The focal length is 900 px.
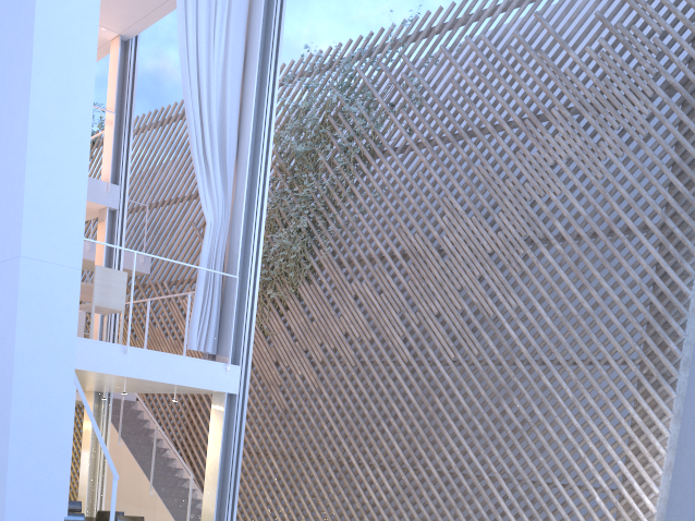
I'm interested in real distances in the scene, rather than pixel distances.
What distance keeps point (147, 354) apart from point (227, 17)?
196cm

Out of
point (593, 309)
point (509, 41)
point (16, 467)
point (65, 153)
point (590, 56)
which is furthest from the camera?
point (509, 41)

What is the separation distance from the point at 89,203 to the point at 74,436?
3821mm

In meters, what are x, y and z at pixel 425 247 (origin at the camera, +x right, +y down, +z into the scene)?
(0.56, -0.06, 6.93)

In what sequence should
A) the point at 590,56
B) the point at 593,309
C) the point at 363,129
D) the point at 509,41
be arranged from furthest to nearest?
the point at 363,129 → the point at 509,41 → the point at 590,56 → the point at 593,309

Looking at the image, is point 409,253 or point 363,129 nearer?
point 409,253

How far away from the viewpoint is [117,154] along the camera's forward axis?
23.7ft

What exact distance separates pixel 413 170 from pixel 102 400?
9.37 feet

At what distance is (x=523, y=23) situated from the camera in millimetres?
6898

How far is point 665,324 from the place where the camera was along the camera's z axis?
5614mm

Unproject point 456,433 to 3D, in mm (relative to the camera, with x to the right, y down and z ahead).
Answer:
(774, 1155, 6314)

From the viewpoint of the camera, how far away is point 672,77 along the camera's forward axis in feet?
19.5

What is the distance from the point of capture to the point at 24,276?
2.75m

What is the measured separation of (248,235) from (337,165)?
229cm

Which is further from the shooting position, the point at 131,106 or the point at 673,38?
the point at 131,106

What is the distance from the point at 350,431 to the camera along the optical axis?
7.10 meters

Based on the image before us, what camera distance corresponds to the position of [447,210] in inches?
271

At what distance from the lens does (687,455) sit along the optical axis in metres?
6.24

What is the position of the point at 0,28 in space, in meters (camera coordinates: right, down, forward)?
(-1.08, -0.67, 3.13)

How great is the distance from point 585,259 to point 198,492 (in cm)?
408

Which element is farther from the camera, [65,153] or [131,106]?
[131,106]

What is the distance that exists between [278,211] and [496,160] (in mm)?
2146

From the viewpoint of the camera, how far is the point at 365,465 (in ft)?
22.4
